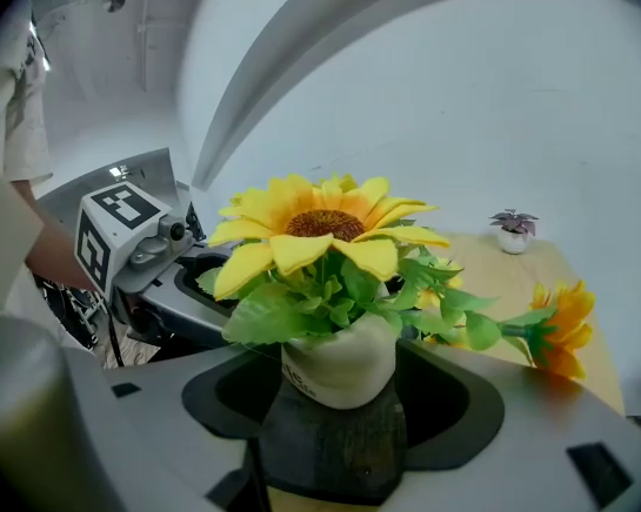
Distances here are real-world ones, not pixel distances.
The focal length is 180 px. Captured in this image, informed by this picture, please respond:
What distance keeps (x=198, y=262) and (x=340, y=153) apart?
1.744 feet

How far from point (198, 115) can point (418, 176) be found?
1.506 m

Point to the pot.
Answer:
[341,364]

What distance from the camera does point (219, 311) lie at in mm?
123

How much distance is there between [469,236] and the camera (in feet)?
1.108

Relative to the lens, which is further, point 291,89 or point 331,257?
point 291,89

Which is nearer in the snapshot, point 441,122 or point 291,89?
point 441,122

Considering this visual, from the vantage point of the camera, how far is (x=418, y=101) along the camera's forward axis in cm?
30.2

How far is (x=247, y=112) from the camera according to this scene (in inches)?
31.08

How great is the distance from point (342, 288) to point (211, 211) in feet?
8.989

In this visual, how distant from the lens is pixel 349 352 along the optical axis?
3.47 inches

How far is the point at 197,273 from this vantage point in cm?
17.4

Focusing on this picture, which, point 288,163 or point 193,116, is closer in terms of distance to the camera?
point 288,163

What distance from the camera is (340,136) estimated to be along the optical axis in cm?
50.0

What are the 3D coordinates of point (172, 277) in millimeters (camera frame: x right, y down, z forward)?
(-132, 20, 134)

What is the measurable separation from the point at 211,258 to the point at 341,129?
537 mm

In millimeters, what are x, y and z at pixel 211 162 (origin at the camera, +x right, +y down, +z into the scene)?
(-1078, -897, 1469)

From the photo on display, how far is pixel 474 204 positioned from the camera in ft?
1.048
